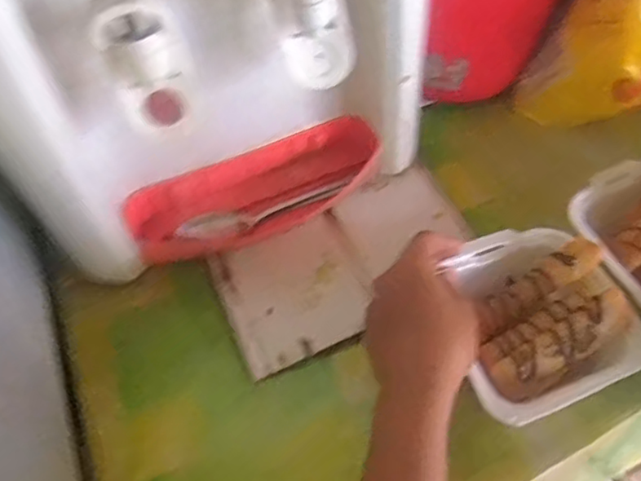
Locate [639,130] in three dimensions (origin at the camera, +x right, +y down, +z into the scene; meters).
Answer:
(0.322, -0.110, 0.586)

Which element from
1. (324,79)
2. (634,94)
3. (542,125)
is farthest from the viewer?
(542,125)

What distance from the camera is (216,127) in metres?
0.487

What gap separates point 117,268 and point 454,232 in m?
0.272

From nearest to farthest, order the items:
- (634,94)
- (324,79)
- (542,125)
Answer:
1. (324,79)
2. (634,94)
3. (542,125)

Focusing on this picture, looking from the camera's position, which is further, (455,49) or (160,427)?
(455,49)

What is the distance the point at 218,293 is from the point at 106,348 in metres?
0.088

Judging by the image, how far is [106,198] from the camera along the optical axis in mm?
471

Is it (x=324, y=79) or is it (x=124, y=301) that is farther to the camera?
(x=124, y=301)

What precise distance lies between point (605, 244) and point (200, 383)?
330mm

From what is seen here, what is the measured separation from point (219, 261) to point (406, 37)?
0.782 feet

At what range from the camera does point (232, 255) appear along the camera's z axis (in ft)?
1.766

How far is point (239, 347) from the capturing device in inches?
19.45

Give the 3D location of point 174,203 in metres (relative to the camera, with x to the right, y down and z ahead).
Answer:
(-0.121, -0.033, 0.549)

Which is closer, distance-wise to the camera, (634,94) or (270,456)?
(270,456)

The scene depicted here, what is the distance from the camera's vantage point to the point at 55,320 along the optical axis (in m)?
0.495

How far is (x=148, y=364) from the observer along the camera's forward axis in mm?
487

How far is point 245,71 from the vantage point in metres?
0.457

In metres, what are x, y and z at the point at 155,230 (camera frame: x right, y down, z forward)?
(-0.134, -0.010, 0.543)

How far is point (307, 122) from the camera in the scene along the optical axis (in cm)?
52.2

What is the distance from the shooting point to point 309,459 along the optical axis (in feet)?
1.440

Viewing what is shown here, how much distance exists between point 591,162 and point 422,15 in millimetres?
252

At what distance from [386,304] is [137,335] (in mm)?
204
